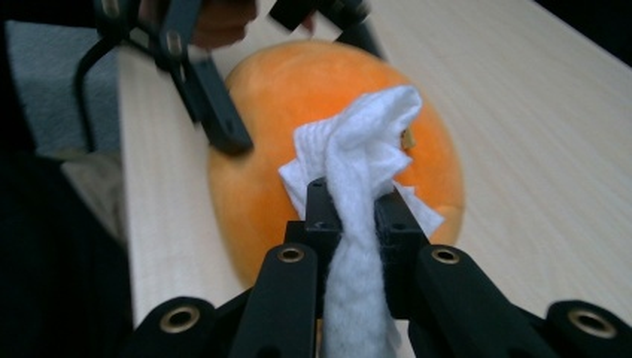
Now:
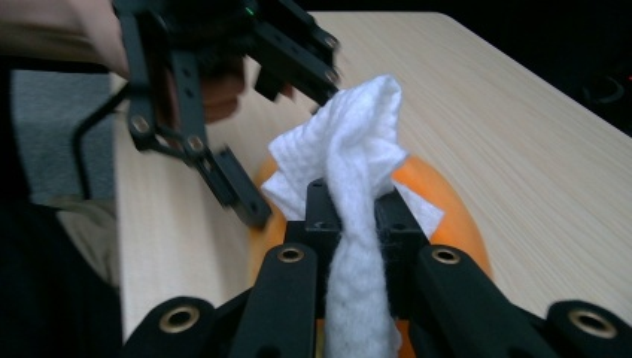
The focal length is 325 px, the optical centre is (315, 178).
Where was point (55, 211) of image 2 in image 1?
[60, 163]
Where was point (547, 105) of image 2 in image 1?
[592, 66]
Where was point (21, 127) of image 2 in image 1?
[26, 84]
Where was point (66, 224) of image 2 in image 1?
[72, 176]
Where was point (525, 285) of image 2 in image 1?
[567, 257]
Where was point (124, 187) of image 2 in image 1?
[130, 136]
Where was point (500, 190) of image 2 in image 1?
[539, 155]
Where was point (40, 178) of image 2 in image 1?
[49, 136]
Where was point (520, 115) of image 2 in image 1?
[562, 76]
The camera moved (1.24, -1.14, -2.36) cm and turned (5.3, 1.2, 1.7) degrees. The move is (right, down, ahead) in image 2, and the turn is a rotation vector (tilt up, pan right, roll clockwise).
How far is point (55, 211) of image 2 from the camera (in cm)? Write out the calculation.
Match in image 1: (60, 163)
Lens distortion: small
Corrected for the turn = (60, 163) rotated by (-5.3, -1.2, -1.7) degrees = (49, 201)
Parallax in y = 201 - 211 = -10 px
Pixels from centre = 201 - 178 = 23 px
Depth = (focal length * move down - pixels from centre * move ahead) / parallax = (325 * (-1.14) - 23 * (-2.36)) / (-10) = (-370.5 - (-54.28)) / (-10) = -316.22 / (-10) = 31.6 cm
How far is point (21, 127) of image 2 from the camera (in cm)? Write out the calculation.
Match in image 1: (26, 84)
Lens distortion: small
Corrected for the turn = (26, 84) rotated by (-5.3, -1.2, -1.7) degrees = (18, 123)
Parallax in y = 123 - 127 = -4 px, too small to triangulate
Depth by eye ≈ 113.3 cm
